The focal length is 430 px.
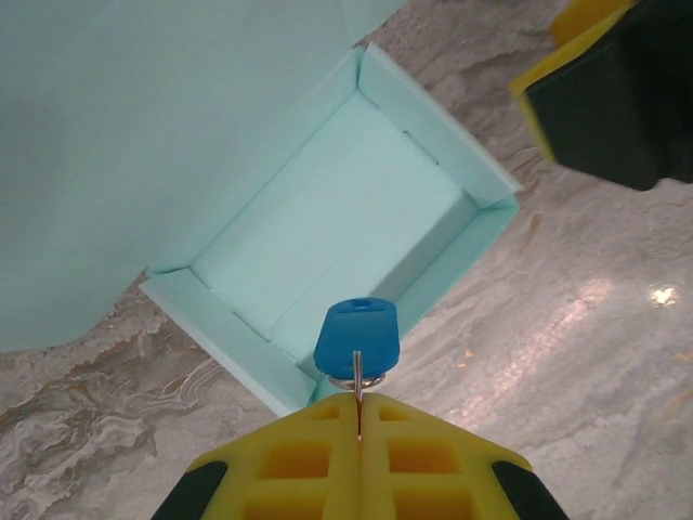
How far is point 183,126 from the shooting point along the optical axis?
143mm

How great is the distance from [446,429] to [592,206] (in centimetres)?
21.7

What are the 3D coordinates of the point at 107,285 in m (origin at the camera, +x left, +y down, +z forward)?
(0.103, 0.011, 0.179)

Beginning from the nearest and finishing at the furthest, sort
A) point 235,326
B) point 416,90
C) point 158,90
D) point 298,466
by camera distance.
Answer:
point 298,466
point 158,90
point 416,90
point 235,326

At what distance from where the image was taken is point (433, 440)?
70mm

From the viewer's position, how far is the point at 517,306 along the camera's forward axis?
0.24m

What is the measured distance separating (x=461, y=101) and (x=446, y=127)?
51 millimetres

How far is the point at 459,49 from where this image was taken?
0.24 m

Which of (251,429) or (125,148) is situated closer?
(125,148)

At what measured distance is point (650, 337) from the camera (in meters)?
0.24

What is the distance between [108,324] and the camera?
0.790 feet

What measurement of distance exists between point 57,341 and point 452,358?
19.2 cm

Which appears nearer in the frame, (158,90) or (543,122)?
(158,90)

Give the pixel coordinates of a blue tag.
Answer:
(357, 339)

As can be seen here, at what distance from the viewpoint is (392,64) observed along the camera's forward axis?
0.649 ft

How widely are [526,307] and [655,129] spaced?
12.8 cm

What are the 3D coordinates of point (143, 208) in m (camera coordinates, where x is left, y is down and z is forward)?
(0.079, -0.020, 0.161)

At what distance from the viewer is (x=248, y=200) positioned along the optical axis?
0.775 feet
